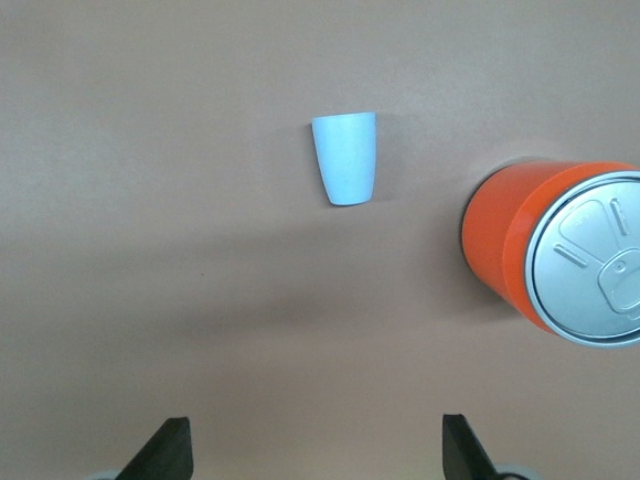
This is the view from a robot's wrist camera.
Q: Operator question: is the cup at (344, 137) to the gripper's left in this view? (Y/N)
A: N
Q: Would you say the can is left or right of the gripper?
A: right
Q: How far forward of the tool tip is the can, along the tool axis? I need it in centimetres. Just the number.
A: 21.9
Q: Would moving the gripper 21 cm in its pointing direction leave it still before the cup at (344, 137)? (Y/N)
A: Y
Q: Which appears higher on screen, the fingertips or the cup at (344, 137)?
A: the cup at (344, 137)
